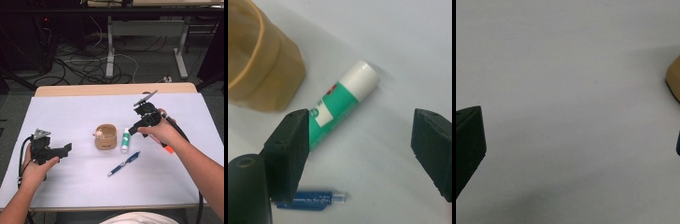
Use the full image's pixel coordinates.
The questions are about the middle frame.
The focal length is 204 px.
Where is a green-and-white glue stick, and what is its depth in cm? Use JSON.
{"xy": [343, 100], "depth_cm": 15.5}
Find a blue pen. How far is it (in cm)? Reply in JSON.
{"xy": [308, 199], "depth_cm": 16.3}
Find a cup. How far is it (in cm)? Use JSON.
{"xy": [233, 56], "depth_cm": 19.0}
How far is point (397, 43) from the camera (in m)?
0.18
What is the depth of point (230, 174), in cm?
6.1
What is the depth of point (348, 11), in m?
0.19
